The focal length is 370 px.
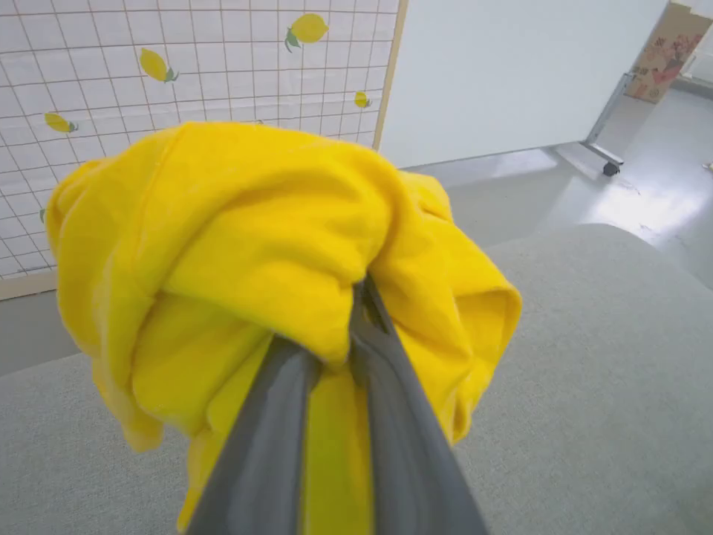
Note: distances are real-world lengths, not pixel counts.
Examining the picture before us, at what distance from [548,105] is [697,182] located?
0.878m

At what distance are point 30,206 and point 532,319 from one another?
908mm

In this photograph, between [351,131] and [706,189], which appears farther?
[706,189]

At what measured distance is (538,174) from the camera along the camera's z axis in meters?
1.532

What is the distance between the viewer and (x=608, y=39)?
1221 mm

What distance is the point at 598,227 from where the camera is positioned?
0.702 meters

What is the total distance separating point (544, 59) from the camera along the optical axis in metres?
1.165

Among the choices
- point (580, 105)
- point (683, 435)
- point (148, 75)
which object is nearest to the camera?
point (683, 435)

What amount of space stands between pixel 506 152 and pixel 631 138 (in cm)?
92.0

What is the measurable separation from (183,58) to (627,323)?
806mm

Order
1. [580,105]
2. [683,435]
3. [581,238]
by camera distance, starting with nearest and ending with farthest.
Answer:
1. [683,435]
2. [581,238]
3. [580,105]

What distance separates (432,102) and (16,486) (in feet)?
3.910

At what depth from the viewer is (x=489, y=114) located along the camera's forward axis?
4.061 feet

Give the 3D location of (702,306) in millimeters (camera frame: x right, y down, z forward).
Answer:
(534, 60, 588)

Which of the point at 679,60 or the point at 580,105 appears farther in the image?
the point at 679,60

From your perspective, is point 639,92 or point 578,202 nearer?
point 578,202

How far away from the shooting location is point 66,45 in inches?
19.55

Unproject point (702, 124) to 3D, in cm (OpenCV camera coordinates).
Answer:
(197.4, -81.4, 211.8)

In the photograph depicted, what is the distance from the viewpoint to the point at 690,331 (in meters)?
0.540

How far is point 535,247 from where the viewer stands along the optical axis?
2.047 ft

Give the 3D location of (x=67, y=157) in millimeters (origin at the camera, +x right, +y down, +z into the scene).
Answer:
(-540, -206, 610)

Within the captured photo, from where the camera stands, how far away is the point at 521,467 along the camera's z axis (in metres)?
0.365

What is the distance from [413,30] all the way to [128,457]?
1.032 m
